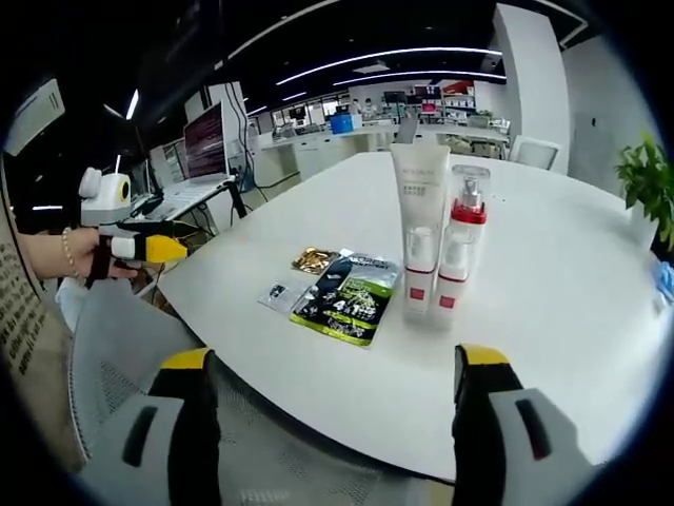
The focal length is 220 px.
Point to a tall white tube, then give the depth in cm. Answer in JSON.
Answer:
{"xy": [417, 211], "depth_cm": 21.3}

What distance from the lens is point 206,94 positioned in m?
0.507

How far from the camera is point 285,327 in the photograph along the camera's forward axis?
0.272 m

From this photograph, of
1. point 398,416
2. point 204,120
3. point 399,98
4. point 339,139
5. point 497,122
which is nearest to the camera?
point 398,416

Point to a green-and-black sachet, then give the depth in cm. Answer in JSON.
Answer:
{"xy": [350, 299], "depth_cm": 28.9}

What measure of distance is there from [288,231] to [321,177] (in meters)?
0.428

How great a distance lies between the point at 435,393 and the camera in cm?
16.4

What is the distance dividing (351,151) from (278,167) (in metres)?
1.418

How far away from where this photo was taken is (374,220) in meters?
0.462

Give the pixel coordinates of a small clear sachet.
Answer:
[279, 299]

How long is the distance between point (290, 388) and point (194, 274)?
0.366 m

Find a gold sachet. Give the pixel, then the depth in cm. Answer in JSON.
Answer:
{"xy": [313, 260], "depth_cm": 38.3}

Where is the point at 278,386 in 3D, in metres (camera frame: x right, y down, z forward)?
(-0.061, 0.145, 0.202)

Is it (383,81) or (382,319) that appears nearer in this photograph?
(382,319)

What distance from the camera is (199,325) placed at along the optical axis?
296 millimetres

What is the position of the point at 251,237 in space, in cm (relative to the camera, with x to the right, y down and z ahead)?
(-20.4, -3.5, 51.6)

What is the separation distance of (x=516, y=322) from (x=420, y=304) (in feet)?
0.455

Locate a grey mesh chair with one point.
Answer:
(116, 347)

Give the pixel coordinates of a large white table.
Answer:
(569, 285)

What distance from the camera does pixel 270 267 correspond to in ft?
1.290

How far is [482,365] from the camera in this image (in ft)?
0.234

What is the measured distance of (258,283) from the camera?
36.0 centimetres

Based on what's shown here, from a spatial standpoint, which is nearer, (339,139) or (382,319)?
(382,319)
